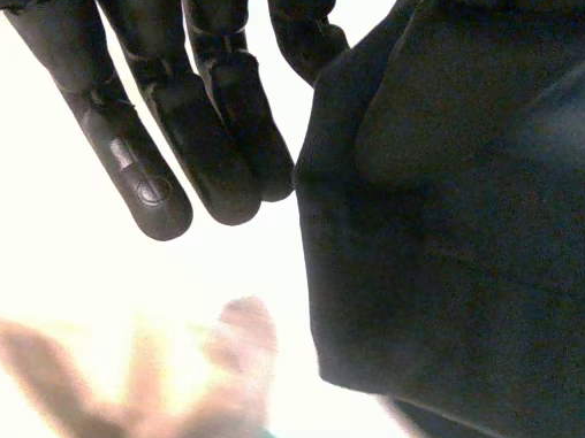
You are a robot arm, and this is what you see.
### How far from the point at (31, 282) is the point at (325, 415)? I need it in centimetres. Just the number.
43.7

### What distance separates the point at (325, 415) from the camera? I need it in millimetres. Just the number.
304

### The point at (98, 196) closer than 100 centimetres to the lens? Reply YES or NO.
YES

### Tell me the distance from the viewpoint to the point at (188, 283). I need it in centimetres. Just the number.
64.8

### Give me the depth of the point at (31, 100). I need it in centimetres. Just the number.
53.7

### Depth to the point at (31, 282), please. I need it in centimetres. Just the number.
55.6

